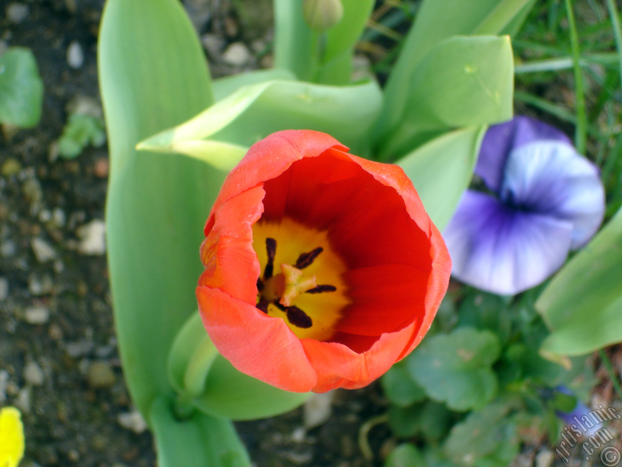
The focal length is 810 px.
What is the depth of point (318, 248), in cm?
20.1
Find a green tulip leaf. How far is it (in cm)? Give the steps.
Position in the image: (272, 117)
Edge pixels: (138, 146), (381, 101)
Size in the image = √((381 - 138)² + (146 - 101)²) = 247 px
Actual size ≈ 6.1 cm
Depth = focal length · actual size / size in the image = 810 · 6.1 / 247 = 20.0 cm
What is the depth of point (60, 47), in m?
0.275
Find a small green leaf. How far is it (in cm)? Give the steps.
Position in the image: (455, 91)
Edge pixels: (380, 150), (510, 46)
Size in the image = √((510 - 380)² + (150 - 46)²) = 166 px
Actual size ≈ 4.2 cm
Depth = focal length · actual size / size in the image = 810 · 4.2 / 166 = 20.5 cm
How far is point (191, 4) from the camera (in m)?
0.294
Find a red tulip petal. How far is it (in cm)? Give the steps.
Position in the image: (271, 161)
Edge pixels: (205, 224), (321, 133)
Size in the image = √((321 - 205)² + (224 - 133)²) = 147 px
Actual size ≈ 2.9 cm
Depth = focal length · actual size / size in the image = 810 · 2.9 / 147 = 16.0 cm
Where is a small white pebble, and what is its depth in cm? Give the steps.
Position in the image: (317, 409)
Edge pixels: (304, 427), (331, 391)
Size in the image = √((331 - 304)² + (427 - 391)²) = 45 px
Actual size ≈ 1.5 cm
Depth = focal length · actual size / size in the image = 810 · 1.5 / 45 = 27.0 cm
